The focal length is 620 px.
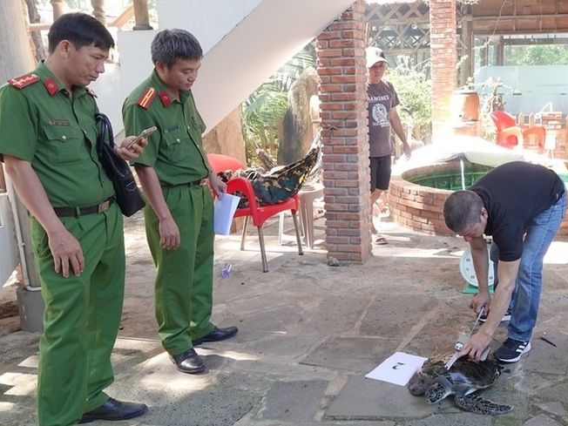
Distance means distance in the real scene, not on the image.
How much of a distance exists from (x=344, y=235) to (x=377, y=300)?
1.03 metres

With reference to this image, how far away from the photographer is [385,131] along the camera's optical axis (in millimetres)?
5946

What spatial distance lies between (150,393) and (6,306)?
2.23 meters

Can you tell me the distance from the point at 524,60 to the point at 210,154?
23.8 meters

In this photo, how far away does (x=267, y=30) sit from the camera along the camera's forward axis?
4632mm

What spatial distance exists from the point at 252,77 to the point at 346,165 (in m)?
1.14

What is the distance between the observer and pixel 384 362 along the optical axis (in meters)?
3.50

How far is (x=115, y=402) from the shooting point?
3.07 m

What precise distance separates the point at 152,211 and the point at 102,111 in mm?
1223

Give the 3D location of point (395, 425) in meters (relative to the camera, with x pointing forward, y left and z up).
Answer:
(2.86, -0.52, -0.98)

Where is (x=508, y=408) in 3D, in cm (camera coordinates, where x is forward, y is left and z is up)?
(291, -105, -92)

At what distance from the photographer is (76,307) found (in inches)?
105

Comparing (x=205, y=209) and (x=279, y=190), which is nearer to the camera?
(x=205, y=209)

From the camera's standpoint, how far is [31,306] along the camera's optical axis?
4239 millimetres

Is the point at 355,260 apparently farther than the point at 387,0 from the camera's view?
No

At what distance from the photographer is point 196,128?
3.59 meters

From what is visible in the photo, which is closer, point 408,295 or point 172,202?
point 172,202

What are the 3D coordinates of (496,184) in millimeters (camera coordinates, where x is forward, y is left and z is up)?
(3036, -1041, 141)

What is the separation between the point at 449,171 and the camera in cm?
793

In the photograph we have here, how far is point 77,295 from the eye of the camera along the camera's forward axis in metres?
2.66

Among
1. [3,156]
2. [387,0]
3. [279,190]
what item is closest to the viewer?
[3,156]

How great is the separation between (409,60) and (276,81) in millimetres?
4078

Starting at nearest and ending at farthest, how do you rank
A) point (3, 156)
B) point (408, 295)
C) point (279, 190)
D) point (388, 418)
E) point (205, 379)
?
point (3, 156) < point (388, 418) < point (205, 379) < point (408, 295) < point (279, 190)
